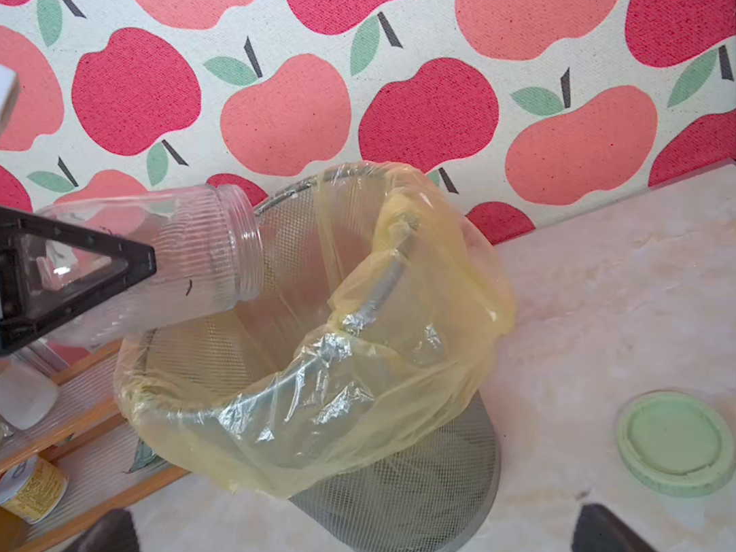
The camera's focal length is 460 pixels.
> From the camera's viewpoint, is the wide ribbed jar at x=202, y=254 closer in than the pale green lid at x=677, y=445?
yes
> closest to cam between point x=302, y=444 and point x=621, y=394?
point x=302, y=444
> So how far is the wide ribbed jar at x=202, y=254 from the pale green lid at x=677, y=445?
approximately 39 cm
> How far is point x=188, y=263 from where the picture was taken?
approximately 25 cm
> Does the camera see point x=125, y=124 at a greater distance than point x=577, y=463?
yes
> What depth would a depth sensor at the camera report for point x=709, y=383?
approximately 41 cm
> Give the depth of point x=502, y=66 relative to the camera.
approximately 57 cm
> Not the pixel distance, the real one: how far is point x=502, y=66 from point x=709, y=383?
approximately 39 cm
